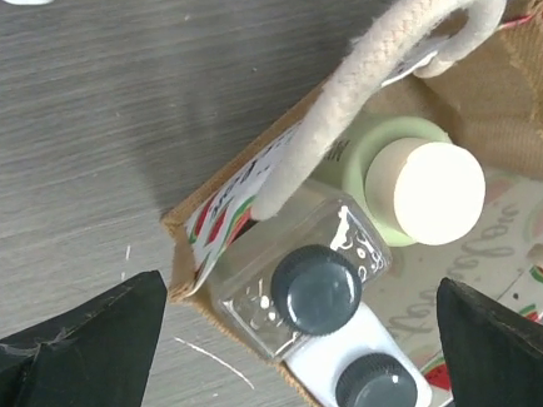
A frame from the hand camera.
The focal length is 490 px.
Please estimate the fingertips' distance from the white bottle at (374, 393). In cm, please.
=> Around 9.0 cm
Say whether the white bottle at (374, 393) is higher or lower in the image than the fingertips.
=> Lower
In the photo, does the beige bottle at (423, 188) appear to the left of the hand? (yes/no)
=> No
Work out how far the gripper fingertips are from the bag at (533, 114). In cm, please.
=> Around 17.9 cm
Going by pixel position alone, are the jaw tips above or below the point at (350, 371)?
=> Above
